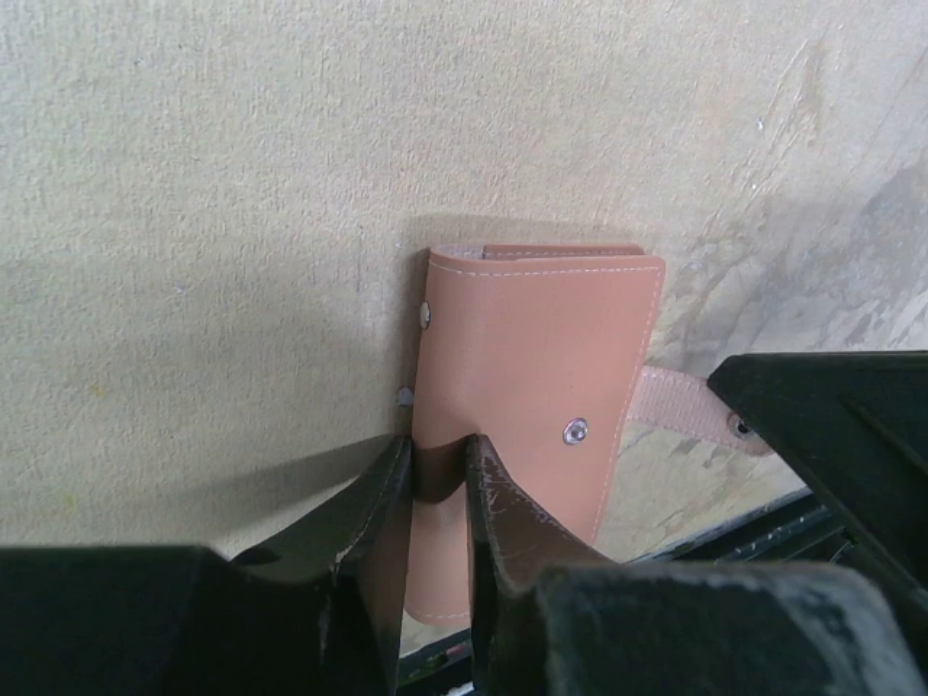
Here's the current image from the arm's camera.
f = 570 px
The forward distance from the fingertips along the gripper's axis to the cover seen at (x=537, y=377) is 0.5 in.
The lateral move that lines the hand up with the cover seen at (x=537, y=377) is 1.0 in right.
